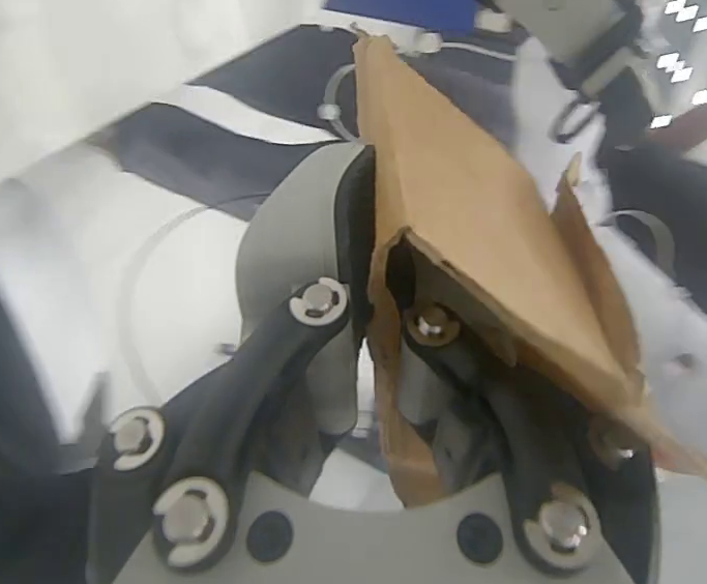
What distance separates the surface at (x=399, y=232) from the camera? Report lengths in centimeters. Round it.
9 centimeters, roughly.
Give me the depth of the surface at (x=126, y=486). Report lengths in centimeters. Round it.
The depth is 8 centimeters.
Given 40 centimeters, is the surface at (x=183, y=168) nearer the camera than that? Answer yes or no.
No
